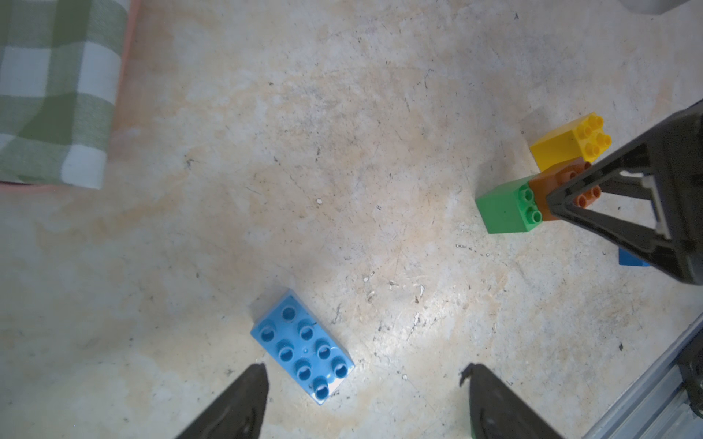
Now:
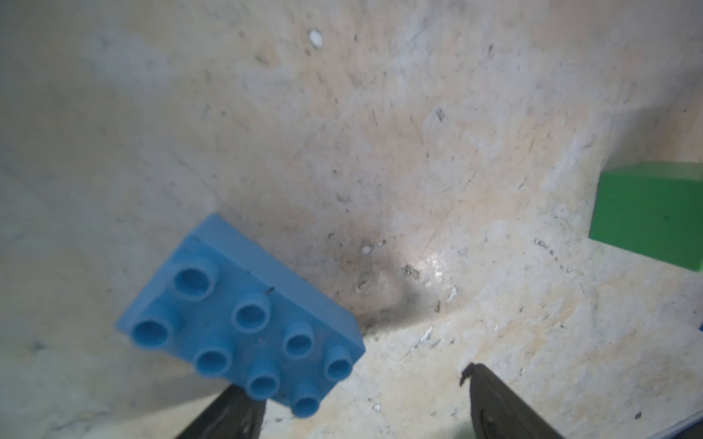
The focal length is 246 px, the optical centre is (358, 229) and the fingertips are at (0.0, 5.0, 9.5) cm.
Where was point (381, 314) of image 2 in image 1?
[385, 312]
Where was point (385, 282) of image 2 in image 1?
[381, 294]
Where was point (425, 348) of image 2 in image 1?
[419, 328]
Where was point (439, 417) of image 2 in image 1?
[450, 378]
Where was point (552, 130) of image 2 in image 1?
[436, 192]
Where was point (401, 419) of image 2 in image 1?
[424, 384]
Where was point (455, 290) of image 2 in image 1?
[422, 287]
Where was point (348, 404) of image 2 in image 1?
[386, 378]
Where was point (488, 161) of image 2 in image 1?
[410, 217]
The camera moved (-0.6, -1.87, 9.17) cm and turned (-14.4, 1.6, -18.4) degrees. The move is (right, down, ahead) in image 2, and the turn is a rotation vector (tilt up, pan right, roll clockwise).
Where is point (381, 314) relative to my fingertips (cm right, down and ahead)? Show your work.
In image 1: (385, 312)
Lens distortion: small
With the camera's turn undone = (385, 312) rotated by (14.4, -1.6, 18.4) degrees = (360, 251)
Shift in y = 251 - 314 = -63 px
Pixels from centre = 251 - 229 = 22 px
Depth = (focal length * move down - pixels from centre * move ahead) / shift = (246 * (-1.87) - 22 * 9.17) / (-63) = (-460.02 - 201.74) / (-63) = -661.76 / (-63) = 10.5 cm
Right of the camera: about 1.0 cm
Down from the camera: about 3.4 cm
Offset = (right, down, depth) - fingertips = (1.0, 3.4, 10.5) - (0.0, 5.0, 9.5) = (1.0, -1.6, 1.0) cm
Between the fingers? no
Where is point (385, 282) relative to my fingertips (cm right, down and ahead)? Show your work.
In image 1: (381, 294)
Lens distortion: small
With the camera's turn undone = (381, 294) rotated by (14.4, -1.6, 18.4) degrees = (362, 234)
Shift in y = 234 - 282 = -48 px
Pixels from centre = 234 - 229 = 5 px
Depth = (focal length * move down - pixels from centre * move ahead) / shift = (246 * (-1.87) - 5 * 9.17) / (-48) = (-460.02 - 45.85) / (-48) = -505.87 / (-48) = 10.5 cm
Right of the camera: about 1.2 cm
Down from the camera: about 2.1 cm
Offset = (right, down, depth) - fingertips = (1.2, 2.1, 10.5) - (0.0, 5.0, 9.5) = (1.2, -2.9, 1.0) cm
Between the fingers? no
